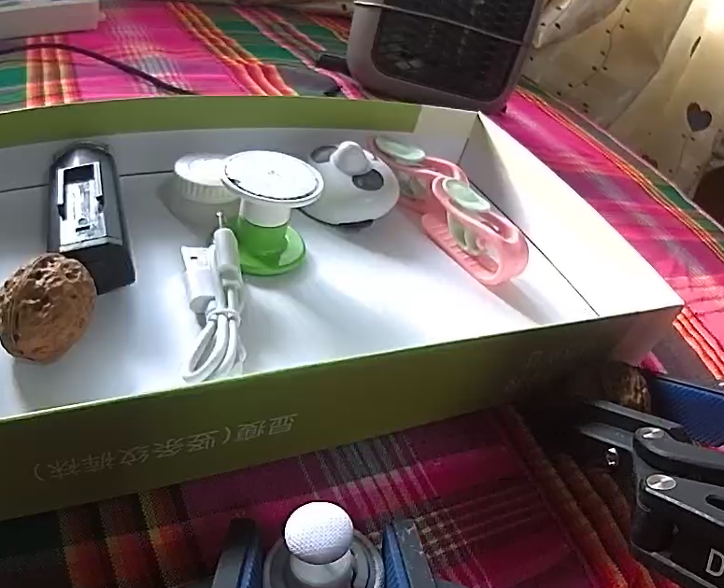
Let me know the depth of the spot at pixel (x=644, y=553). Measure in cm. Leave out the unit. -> 10.4
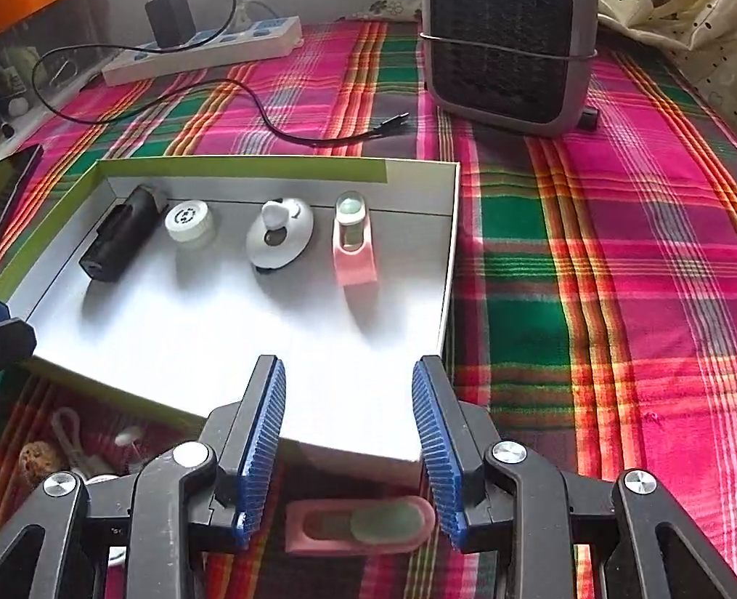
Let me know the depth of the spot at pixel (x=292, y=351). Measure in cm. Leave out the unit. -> 19.4
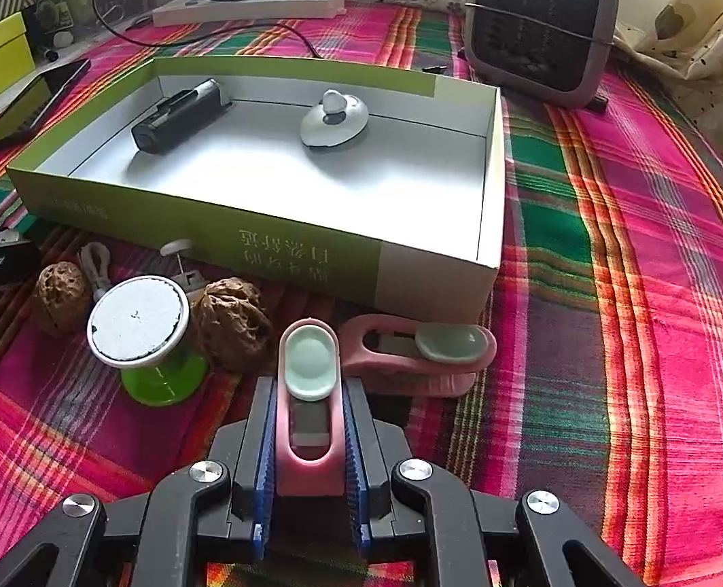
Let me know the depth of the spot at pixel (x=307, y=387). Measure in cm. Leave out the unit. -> 10.7
